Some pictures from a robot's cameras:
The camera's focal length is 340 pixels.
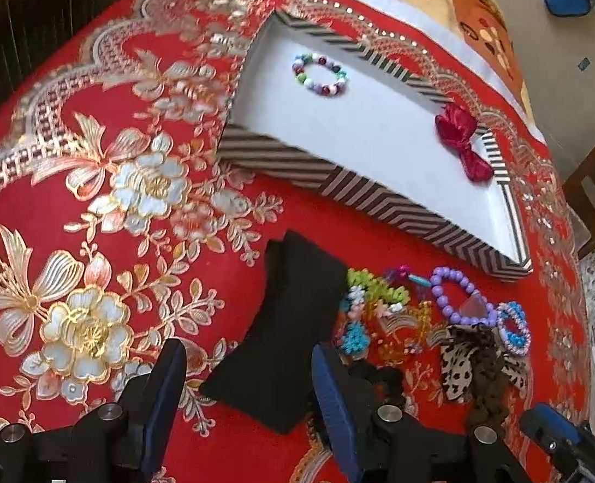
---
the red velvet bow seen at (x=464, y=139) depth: 372 millimetres.
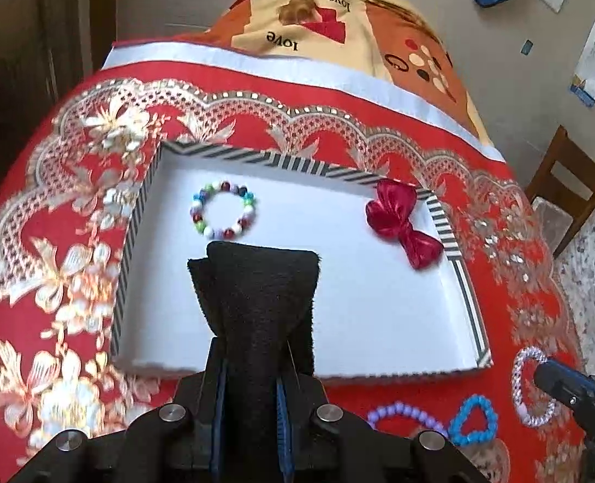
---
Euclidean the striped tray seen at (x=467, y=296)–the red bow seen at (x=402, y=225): 106 millimetres.
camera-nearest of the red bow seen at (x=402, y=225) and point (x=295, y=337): Point (x=295, y=337).
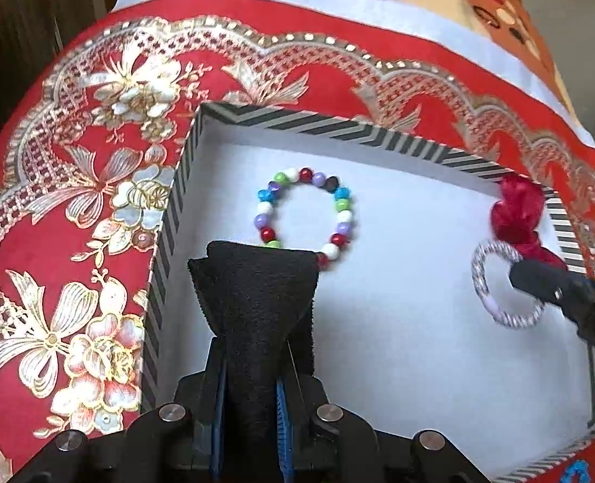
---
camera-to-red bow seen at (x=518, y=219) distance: 233 millimetres.
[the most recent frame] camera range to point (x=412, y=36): 295 millimetres.
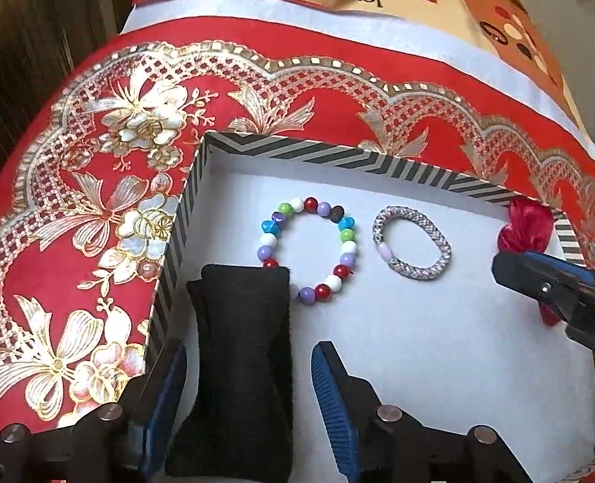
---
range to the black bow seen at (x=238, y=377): 123 millimetres.
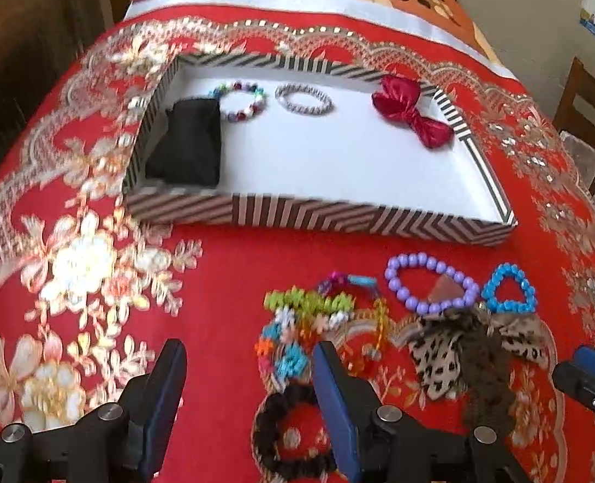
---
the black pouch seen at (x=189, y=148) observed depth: 242 millimetres.
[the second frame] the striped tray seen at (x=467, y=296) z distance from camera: 323 millimetres.
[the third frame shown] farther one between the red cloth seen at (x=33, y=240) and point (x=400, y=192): Point (x=400, y=192).
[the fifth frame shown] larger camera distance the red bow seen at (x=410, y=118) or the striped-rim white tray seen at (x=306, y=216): The red bow.
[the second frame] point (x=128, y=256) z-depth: 231 millimetres.
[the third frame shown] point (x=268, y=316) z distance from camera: 108 millimetres.
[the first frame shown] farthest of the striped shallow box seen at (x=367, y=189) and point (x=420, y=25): Point (x=420, y=25).
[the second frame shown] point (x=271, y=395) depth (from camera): 95 millimetres.
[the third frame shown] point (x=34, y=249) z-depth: 158 millimetres.
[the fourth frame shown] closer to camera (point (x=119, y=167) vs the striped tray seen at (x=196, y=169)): The striped tray seen at (x=196, y=169).
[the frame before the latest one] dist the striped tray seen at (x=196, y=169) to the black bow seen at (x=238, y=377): 120 millimetres.
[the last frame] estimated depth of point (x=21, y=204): 226 millimetres.
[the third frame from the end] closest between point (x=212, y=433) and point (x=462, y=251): Point (x=212, y=433).
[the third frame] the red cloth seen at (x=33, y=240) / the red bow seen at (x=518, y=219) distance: 351 millimetres.
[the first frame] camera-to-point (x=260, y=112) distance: 266 millimetres.
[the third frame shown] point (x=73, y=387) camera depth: 130 millimetres.
